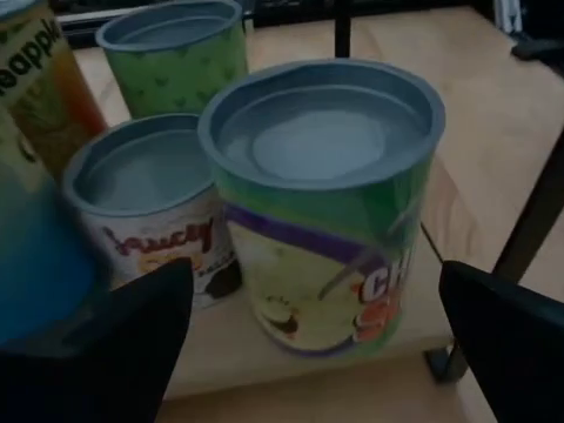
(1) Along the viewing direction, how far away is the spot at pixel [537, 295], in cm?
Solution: 8.1
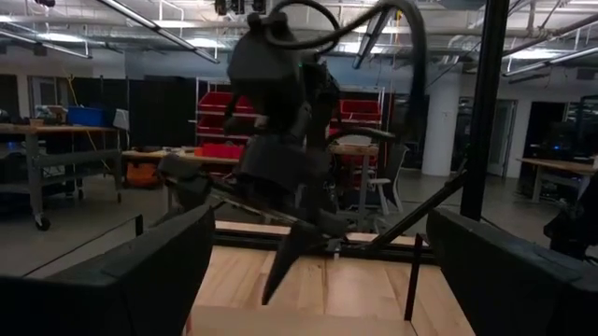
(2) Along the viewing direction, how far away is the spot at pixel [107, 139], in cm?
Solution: 370.9
